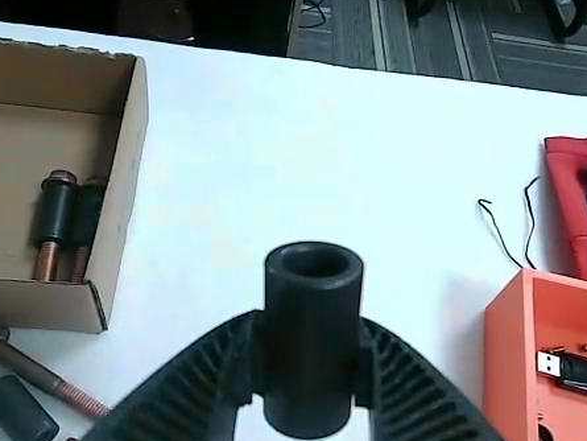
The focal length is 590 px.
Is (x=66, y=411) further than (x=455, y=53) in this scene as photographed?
No

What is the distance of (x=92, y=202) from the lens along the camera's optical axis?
329 mm

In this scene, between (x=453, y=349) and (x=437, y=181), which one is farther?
(x=437, y=181)

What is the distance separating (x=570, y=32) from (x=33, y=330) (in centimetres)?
157.7

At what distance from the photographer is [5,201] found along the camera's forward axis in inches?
13.39

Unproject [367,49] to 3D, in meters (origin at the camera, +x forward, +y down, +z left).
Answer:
(1.399, -0.398, -0.173)

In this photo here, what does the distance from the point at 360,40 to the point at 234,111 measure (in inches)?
42.77

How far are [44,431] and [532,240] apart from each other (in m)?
0.294

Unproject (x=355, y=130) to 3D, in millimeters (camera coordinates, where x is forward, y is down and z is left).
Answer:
(407, -62, -42)

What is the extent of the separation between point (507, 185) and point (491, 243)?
0.169 ft

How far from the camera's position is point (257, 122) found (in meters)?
0.399

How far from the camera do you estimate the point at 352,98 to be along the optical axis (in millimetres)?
422

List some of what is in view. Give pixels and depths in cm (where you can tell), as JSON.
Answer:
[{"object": "orange bin", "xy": [515, 379], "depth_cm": 27.6}, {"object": "upright sleeve", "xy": [313, 313]}]

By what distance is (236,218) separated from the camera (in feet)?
1.163

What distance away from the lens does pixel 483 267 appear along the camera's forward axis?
0.358 metres

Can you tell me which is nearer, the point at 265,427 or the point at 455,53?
the point at 265,427

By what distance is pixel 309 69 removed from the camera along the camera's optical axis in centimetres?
43.4

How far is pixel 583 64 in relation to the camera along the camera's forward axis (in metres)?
1.483
